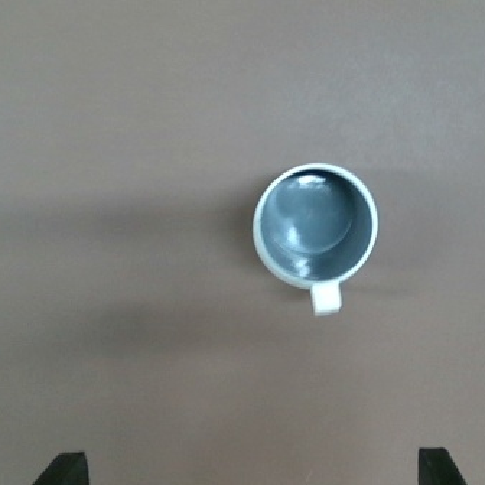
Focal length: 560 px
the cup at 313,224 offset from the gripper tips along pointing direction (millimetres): 304
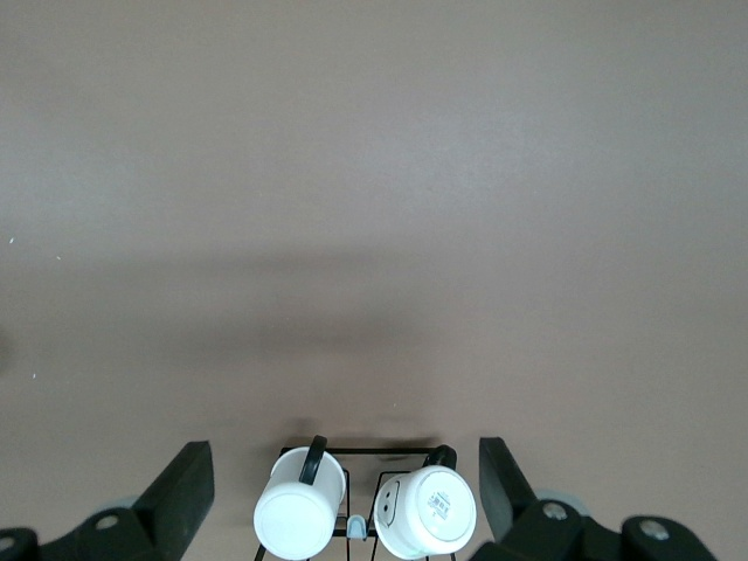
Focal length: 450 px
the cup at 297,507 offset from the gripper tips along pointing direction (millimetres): 279
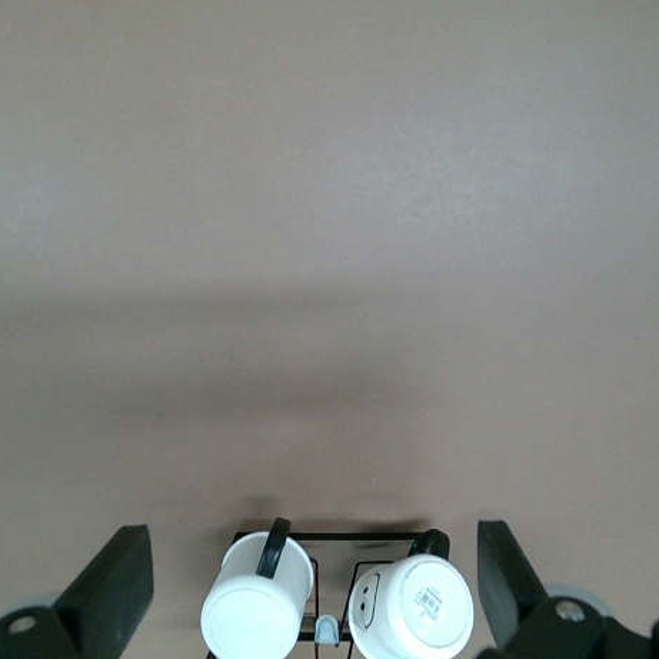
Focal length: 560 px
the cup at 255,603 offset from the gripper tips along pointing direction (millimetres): 278
